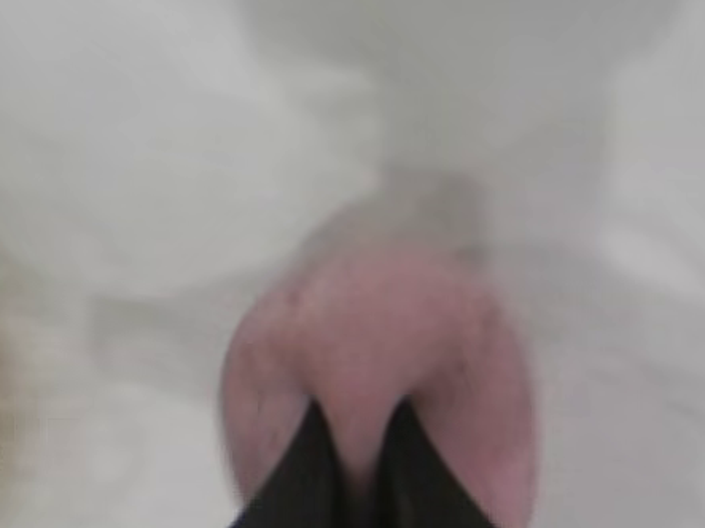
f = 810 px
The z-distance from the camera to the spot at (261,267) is 0.20m.
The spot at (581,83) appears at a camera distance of 0.18m.
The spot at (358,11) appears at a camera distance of 0.18m.
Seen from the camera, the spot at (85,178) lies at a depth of 0.20m.
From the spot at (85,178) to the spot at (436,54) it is 0.09m.
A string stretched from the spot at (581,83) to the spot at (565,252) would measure 0.04m.
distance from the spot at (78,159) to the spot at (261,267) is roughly 0.05m
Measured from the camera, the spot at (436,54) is 0.18m away.
